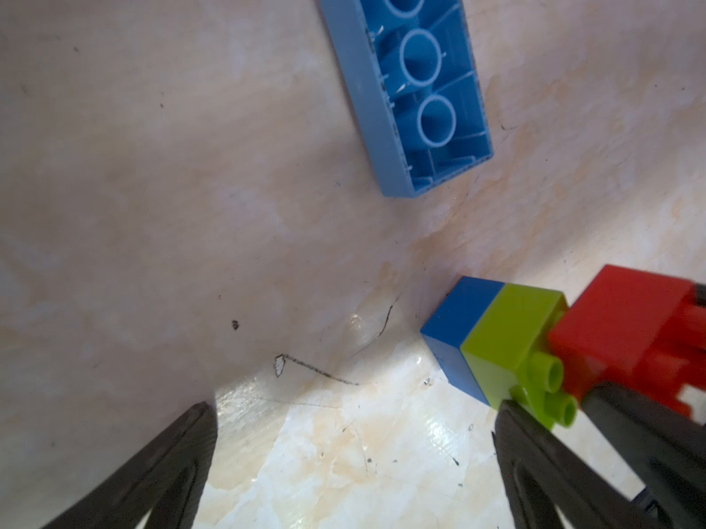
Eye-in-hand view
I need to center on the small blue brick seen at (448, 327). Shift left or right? From what I can see, right.
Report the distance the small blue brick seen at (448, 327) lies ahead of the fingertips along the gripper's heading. 0.026 m more.
